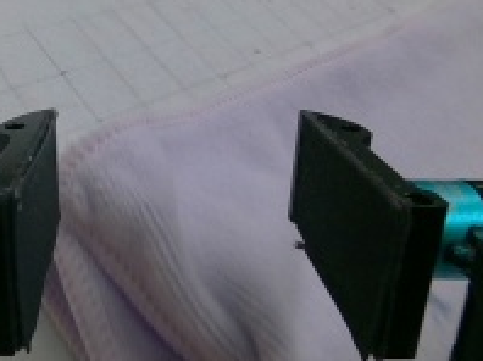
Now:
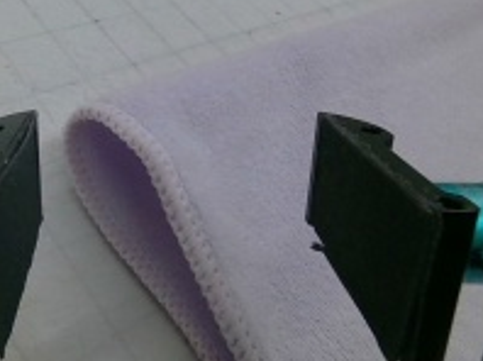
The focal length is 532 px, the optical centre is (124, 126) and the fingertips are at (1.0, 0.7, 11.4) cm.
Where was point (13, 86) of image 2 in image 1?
out of view
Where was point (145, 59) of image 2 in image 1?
[111, 115]
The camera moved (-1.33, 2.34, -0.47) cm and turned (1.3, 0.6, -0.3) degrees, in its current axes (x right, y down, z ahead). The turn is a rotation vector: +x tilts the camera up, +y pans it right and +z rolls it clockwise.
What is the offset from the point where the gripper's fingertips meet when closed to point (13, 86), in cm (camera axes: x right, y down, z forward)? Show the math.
In image 1: out of view, so can't triangulate
Depth by eye ≈ 15.9 cm
Right of the camera = (x − centre x) × depth ÷ focal length = (13 − 124) × 15.9 ÷ 532 = -3.3 cm
Down from the camera = (y − centre y) × depth ÷ focal length = (86 − 126) × 15.9 ÷ 532 = -1.2 cm
From the fingertips = (right, down, depth) − fingertips = (-3.3, -1.2, 15.9) − (1.0, 0.7, 11.4) = (-4.3, -1.9, 4.5) cm
Would the fingertips close on that exact spot? no
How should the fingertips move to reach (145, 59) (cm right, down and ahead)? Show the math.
In image 1: (111, 115)
Lens distortion: small
Without the rotation = (111, 115) rotated by (-1.3, -0.6, 0.3) degrees = (105, 127)
Disparity in y = 127 − 59 = 68 px
Pixels from centre = 127 − 126 = 1 px
Depth = (focal length × move down − pixels from centre × move ahead) ÷ disparity = (532 × 2.34 − 1 × (-0.47)) ÷ 68 = (1244.88 − (-0.47)) ÷ 68 = 1245.35 ÷ 68 = 18.3 cm
Right of the camera = (x − centre x) × depth ÷ focal length = (145 − 124) × 18.3 ÷ 532 = 0.7 cm
Down from the camera = (y − centre y) × depth ÷ focal length = (59 − 126) × 18.3 ÷ 532 = -2.3 cm
From the fingertips = (right, down, depth) − fingertips = (0.7, -2.3, 18.3) − (1.0, 0.7, 11.4) = (-0.3, -3.0, 6.9) cm
Would the fingertips close on that exact spot? no
